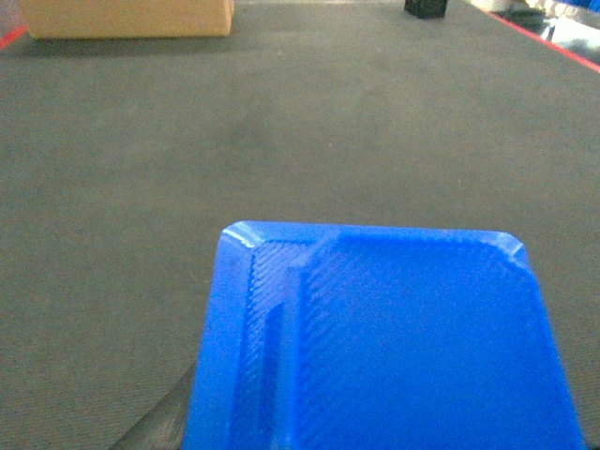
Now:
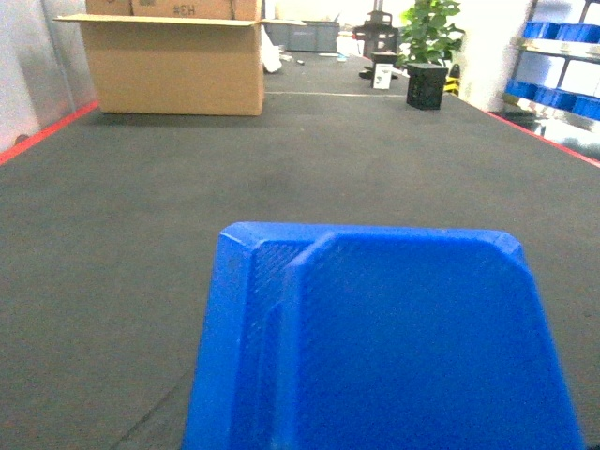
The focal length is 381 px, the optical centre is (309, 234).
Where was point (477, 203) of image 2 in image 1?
[493, 150]
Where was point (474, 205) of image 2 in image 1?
[489, 153]
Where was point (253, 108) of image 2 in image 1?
[220, 25]
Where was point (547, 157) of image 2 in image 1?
[573, 79]
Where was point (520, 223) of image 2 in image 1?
[546, 177]
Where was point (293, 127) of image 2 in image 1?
[269, 50]
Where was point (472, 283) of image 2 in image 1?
moved
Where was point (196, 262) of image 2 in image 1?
[146, 258]
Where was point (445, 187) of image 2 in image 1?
[453, 127]
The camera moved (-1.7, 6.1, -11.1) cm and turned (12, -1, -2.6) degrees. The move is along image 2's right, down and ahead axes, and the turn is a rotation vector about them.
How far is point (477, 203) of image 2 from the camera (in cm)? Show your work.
Match in image 1: (493, 150)
Lens distortion: small
With the camera's turn undone = (493, 150) rotated by (-12, 1, 2.6) degrees = (499, 239)
Shift in y = 239 - 203 = 36 px
Pixels from centre = 239 - 234 = 5 px
Depth = (focal length * move down - pixels from centre * move ahead) / shift = (381 * 6.1 - 5 * (-11.1)) / 36 = (2324.1 - (-55.5)) / 36 = 2379.6 / 36 = 66.1 cm
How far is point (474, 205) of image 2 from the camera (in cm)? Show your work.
Match in image 1: (489, 153)
Lens distortion: small
With the camera's turn undone = (489, 153) rotated by (-12, 1, 2.6) degrees = (495, 242)
Shift in y = 242 - 205 = 37 px
Pixels from centre = 242 - 234 = 8 px
Depth = (focal length * move down - pixels from centre * move ahead) / shift = (381 * 6.1 - 8 * (-11.1)) / 37 = (2324.1 - (-88.8)) / 37 = 2412.9 / 37 = 65.2 cm
